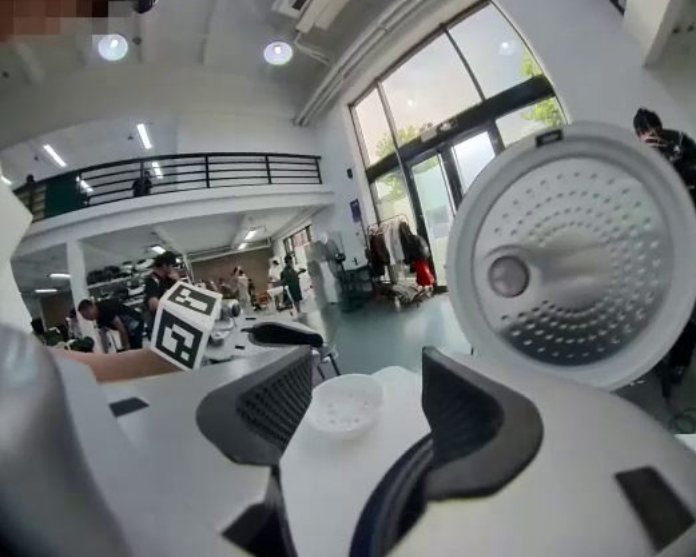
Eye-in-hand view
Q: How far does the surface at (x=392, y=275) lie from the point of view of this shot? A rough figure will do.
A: 3.9 meters
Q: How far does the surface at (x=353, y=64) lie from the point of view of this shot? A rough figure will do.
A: 2.6 meters
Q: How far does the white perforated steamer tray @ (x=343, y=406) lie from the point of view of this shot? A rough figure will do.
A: 0.5 meters
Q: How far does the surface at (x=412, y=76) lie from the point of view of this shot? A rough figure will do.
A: 2.4 meters
